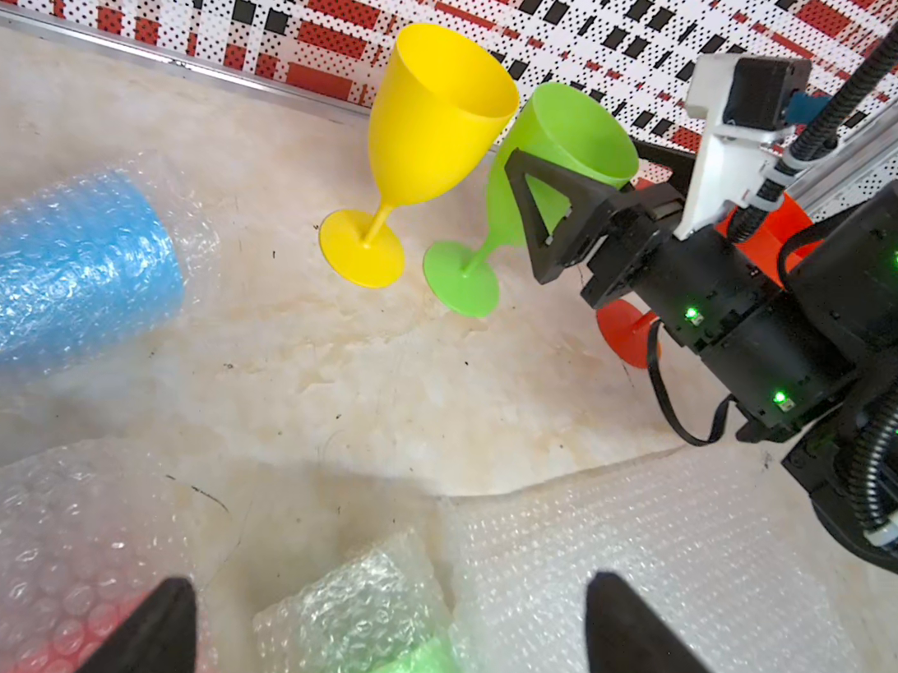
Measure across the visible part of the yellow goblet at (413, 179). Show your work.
True size ≈ 18.4 cm
Edges: (370, 286), (470, 40)
Size in the image = √((470 - 370)² + (286 - 40)²) = 266 px
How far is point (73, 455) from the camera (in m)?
0.212
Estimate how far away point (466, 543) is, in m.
0.355
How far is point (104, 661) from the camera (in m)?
0.073
